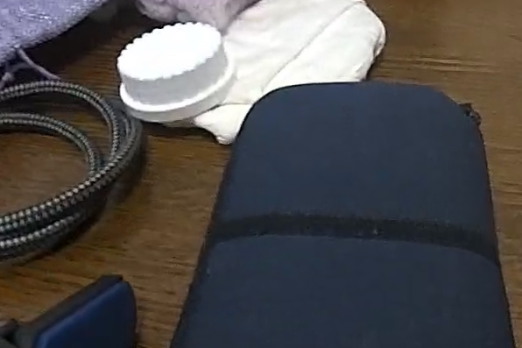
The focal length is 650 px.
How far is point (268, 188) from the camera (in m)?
0.159
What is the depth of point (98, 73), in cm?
25.7
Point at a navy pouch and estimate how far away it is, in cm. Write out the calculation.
Pixel: (349, 268)
Edge pixels: (195, 271), (501, 273)
Size in pixels = √((501 - 195)² + (273 - 271)²) = 306 px
Actual size ≈ 6.8 cm
Distance = focal length · actual size / size in pixels = 650 · 6.8 / 306 = 14.4 cm
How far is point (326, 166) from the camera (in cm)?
16.4
